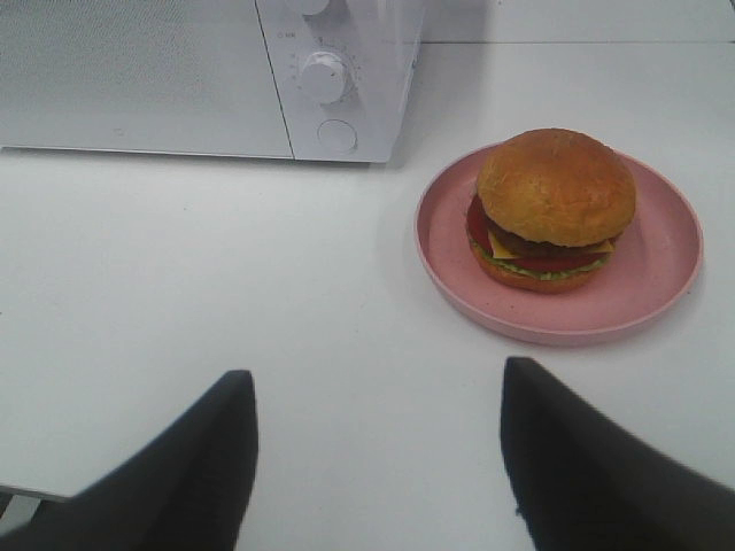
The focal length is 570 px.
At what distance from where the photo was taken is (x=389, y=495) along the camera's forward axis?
13.69 inches

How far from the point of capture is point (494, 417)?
374 mm

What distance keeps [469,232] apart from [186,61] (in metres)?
0.267

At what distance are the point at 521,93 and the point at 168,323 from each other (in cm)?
41.1

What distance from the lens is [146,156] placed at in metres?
0.582

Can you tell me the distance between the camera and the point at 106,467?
37.5 centimetres

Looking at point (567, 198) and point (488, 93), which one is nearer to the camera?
point (567, 198)

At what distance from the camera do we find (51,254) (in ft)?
1.652

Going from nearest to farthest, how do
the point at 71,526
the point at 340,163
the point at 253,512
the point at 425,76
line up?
the point at 71,526 < the point at 253,512 < the point at 340,163 < the point at 425,76

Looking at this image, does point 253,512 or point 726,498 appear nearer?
point 726,498

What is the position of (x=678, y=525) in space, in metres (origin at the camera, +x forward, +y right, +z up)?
(0.063, 0.034, -0.030)

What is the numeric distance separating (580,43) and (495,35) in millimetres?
95

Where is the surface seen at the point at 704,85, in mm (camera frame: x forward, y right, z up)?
(580, 337, 169)

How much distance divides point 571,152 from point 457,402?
178 mm

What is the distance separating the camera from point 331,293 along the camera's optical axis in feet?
1.476

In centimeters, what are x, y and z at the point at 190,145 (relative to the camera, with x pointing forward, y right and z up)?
(54.0, -16.6, 10.3)

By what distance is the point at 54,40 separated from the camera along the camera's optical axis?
0.478m

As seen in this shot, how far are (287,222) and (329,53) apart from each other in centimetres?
14.6

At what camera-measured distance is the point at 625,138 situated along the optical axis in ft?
1.765

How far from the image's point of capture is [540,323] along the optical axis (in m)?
0.410

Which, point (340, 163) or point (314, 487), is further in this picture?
point (340, 163)

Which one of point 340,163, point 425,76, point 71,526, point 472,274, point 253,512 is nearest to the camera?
point 71,526

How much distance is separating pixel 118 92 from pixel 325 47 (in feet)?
0.651
